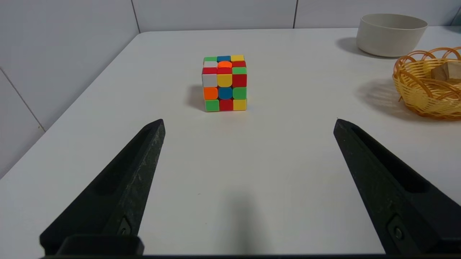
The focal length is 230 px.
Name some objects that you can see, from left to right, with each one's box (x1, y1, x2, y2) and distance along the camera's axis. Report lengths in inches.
- colorful rubik's cube: [202, 55, 247, 112]; 11.2 in
- white bowl: [357, 14, 428, 57]; 16.3 in
- yellow wicker basket: [393, 47, 461, 119]; 10.6 in
- brown wooden block: [431, 62, 461, 81]; 12.0 in

